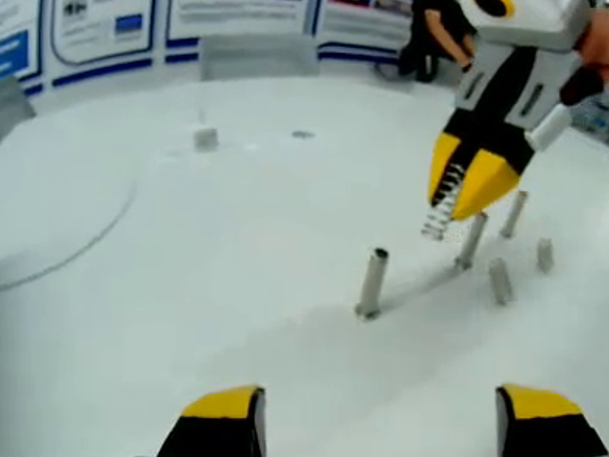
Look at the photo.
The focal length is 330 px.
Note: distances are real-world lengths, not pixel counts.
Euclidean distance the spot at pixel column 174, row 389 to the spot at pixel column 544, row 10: 12.1 in
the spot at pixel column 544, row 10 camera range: 4.4 in
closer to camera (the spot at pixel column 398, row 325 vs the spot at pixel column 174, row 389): the spot at pixel column 174, row 389
